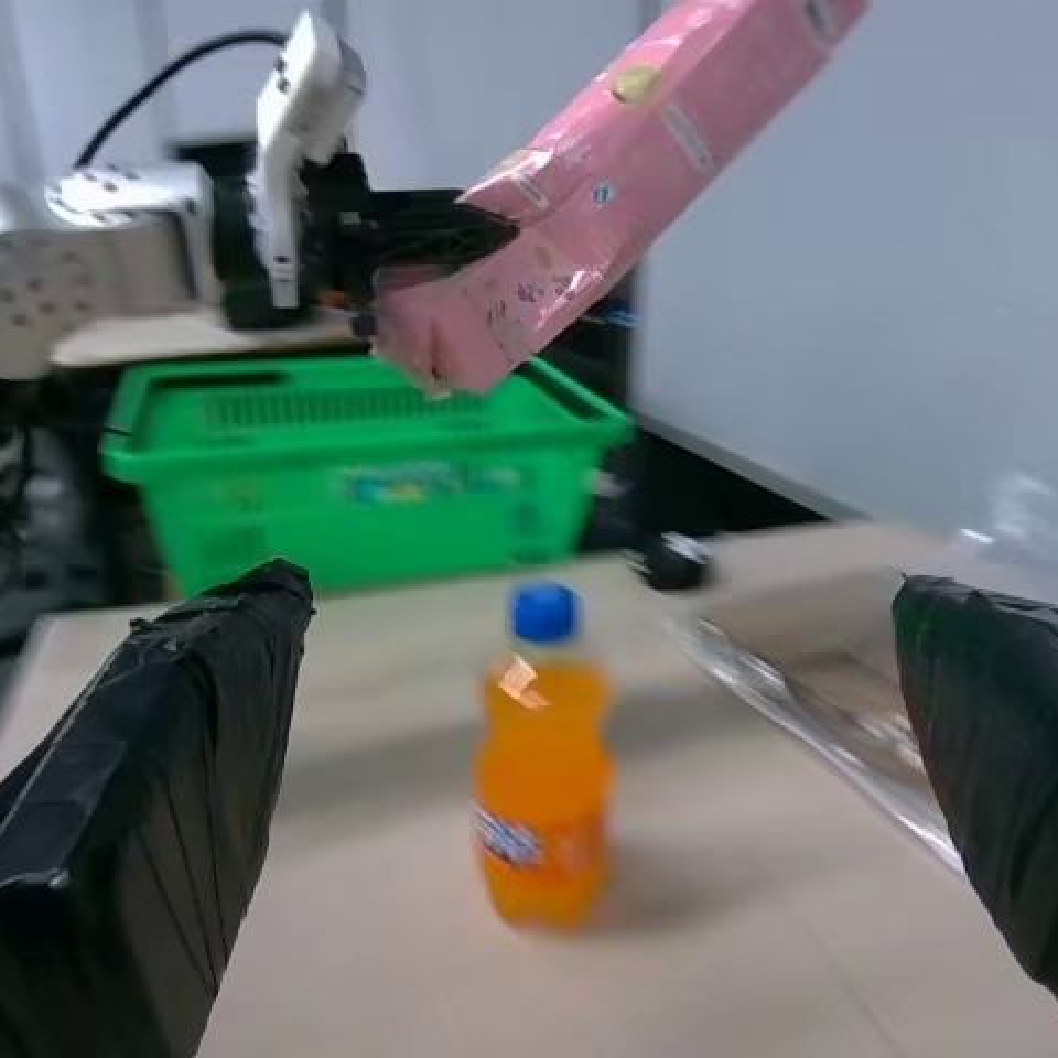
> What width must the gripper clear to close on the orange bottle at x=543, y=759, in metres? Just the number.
0.054
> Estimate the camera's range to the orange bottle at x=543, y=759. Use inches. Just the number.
13.5
